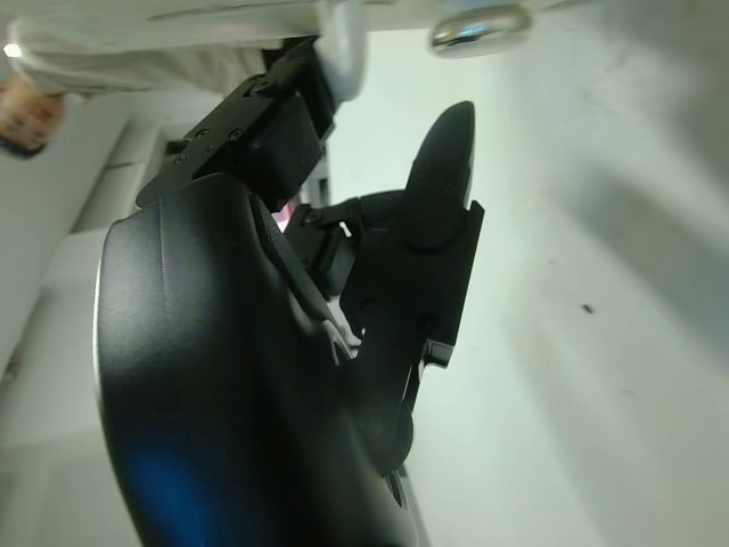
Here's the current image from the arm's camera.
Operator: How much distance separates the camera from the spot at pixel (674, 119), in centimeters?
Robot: 11 cm
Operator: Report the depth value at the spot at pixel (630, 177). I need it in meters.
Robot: 0.13 m
